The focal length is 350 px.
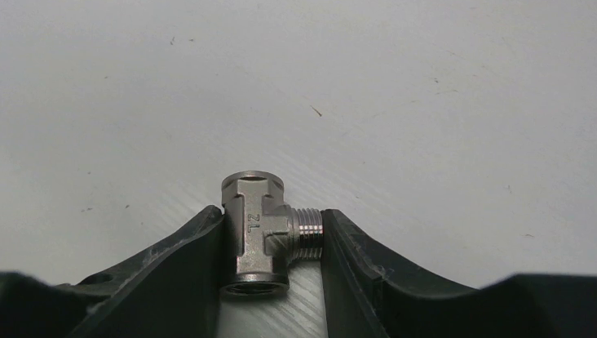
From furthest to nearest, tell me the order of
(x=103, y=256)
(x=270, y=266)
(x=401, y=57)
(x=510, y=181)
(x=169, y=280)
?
(x=401, y=57) > (x=510, y=181) > (x=103, y=256) > (x=270, y=266) > (x=169, y=280)

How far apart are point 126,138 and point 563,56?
25.1 centimetres

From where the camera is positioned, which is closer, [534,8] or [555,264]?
[555,264]

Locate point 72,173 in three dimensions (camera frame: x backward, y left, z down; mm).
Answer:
(-165, 111, 2)

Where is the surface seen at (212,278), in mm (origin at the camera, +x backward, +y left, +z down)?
(-112, 28, 36)

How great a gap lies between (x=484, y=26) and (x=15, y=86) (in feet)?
0.93

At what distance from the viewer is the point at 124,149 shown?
0.568 ft

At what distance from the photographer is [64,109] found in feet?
0.61

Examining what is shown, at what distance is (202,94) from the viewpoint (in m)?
0.19

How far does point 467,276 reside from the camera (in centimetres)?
14.7

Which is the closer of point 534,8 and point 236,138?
point 236,138

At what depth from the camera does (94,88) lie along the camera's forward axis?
0.19m

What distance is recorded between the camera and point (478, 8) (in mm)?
235

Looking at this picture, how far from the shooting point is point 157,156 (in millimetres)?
172

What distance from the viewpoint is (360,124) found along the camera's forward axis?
0.606ft

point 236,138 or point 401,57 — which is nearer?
point 236,138

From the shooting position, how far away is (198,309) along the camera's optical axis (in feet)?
0.32

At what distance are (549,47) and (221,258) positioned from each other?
0.737 ft

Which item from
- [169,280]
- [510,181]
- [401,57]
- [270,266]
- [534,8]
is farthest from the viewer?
[534,8]

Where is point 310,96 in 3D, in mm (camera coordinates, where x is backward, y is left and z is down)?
(-193, -6, -39)

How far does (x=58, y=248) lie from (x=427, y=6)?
0.25 metres

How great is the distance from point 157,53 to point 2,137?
0.10 m

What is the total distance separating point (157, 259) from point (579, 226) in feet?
0.57
